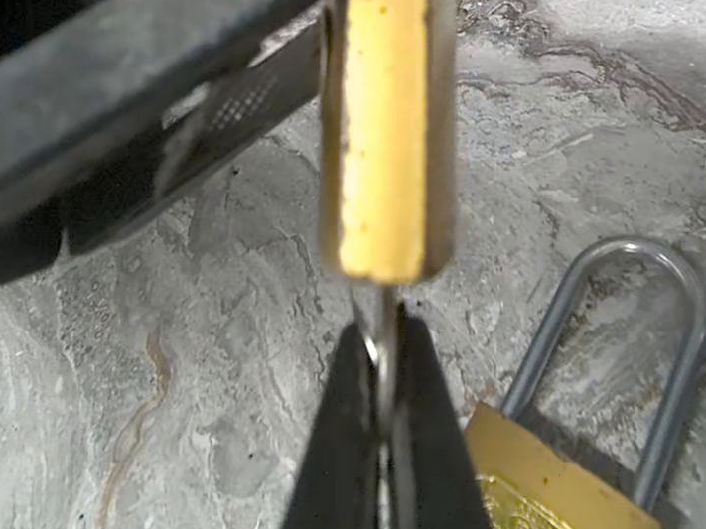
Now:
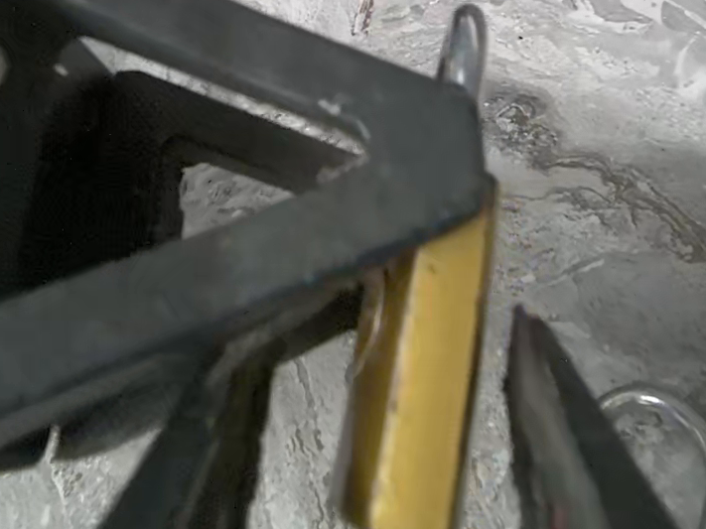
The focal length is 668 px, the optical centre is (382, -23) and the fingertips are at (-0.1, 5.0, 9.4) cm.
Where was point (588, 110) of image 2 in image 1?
[579, 3]
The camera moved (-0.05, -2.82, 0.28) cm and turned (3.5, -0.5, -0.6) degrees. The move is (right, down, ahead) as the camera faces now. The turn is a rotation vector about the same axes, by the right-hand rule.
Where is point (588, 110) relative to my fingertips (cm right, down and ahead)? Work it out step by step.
In image 1: (579, 3)
Lens distortion: small, but non-square pixels can throw off triangulation
Estimated depth ≈ 32.9 cm
Right of the camera ≈ 10.2 cm
Down from the camera ≈ 6.2 cm
From the fingertips = (right, down, depth) - fingertips = (10.2, 6.2, 32.9) - (-0.1, 5.0, 9.4) = (10.3, 1.2, 23.5) cm
Would closing now pinch that exact spot? no
